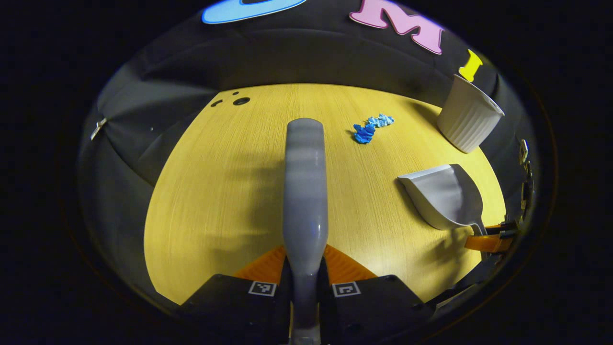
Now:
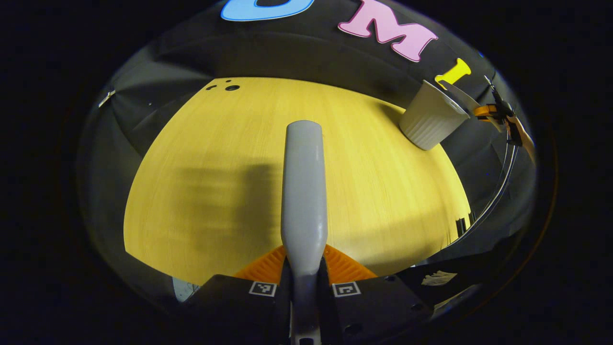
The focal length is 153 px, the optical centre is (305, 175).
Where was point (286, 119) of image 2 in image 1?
hidden
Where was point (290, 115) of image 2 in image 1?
hidden
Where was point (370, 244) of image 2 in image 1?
hidden
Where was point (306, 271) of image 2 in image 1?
on the gripper
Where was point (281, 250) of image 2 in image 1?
on the gripper
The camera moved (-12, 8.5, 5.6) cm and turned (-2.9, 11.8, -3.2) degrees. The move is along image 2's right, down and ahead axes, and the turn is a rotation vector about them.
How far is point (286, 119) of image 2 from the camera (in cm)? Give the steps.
Same point in image 1: hidden, so can't triangulate
Depth ~ 36.4 cm
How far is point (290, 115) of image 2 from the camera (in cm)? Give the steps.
Same point in image 1: hidden, so can't triangulate
Depth ~ 37.7 cm
